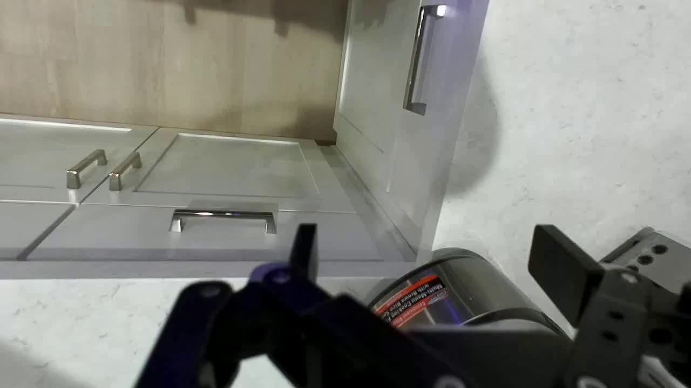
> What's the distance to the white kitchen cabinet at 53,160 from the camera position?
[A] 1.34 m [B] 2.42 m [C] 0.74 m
[C] 0.74 m
